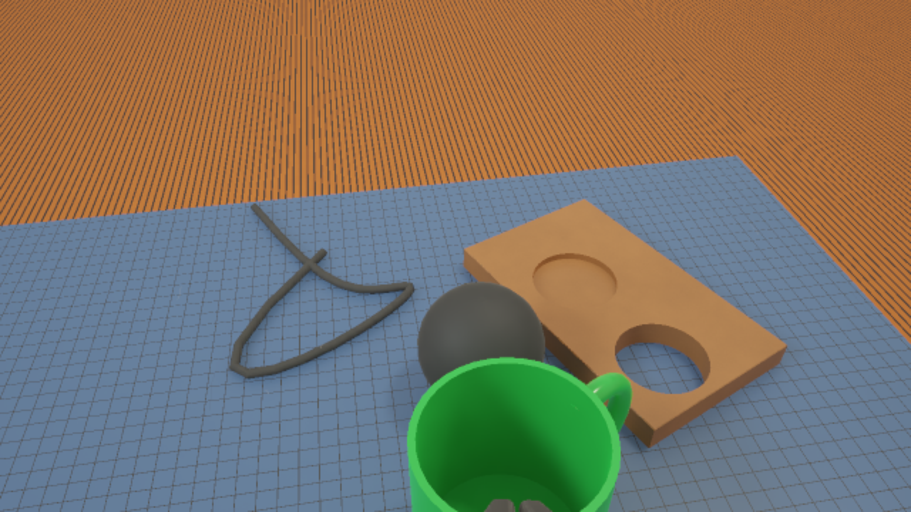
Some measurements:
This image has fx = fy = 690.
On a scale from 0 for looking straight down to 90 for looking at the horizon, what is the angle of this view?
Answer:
50 deg.
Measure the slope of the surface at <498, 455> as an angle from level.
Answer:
90 deg.
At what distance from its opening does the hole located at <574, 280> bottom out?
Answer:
0.005 metres.
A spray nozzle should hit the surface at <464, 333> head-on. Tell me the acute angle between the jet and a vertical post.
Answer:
36 deg.
